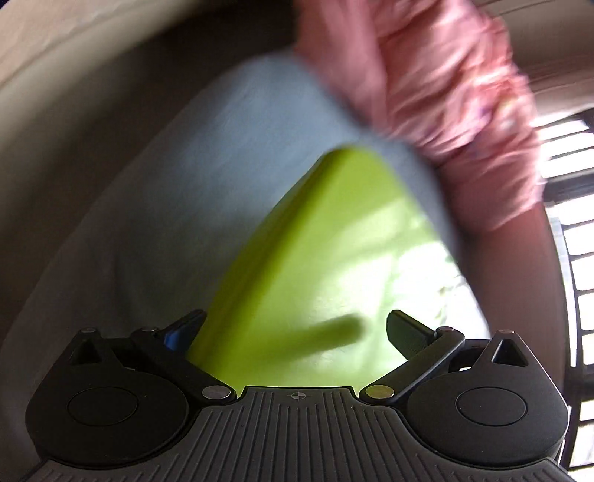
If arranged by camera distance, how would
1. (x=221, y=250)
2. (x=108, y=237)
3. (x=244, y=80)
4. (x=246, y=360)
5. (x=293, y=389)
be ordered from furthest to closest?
(x=244, y=80) > (x=221, y=250) > (x=108, y=237) > (x=246, y=360) > (x=293, y=389)

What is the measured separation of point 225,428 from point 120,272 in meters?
0.175

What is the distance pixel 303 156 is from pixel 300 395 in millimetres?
323

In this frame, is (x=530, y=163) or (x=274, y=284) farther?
(x=530, y=163)

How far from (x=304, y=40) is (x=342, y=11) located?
8.8cm

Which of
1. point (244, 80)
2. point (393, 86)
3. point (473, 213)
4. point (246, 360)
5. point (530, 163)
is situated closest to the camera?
point (246, 360)

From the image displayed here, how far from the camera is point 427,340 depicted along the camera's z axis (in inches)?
3.79

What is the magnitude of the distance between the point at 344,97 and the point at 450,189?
0.478 m

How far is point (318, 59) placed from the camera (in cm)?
39.8

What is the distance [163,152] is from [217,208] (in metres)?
0.074

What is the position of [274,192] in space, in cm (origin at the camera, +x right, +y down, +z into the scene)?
(-2.6, -5.7, 30.0)

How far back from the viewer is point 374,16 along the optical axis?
1.179ft

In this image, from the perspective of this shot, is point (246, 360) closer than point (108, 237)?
Yes

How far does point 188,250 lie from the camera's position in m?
0.221

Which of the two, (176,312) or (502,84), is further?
(502,84)

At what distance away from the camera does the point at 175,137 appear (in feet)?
0.753

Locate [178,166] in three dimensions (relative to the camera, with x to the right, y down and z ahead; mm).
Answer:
(-107, -71, 225)

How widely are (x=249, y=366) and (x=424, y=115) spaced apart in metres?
0.481

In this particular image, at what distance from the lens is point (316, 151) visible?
0.369 m

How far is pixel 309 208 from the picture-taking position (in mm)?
125

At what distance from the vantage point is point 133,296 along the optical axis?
0.181 metres

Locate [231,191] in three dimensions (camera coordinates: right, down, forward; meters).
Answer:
(-0.065, -0.053, 0.262)

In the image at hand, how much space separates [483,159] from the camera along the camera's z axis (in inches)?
22.92
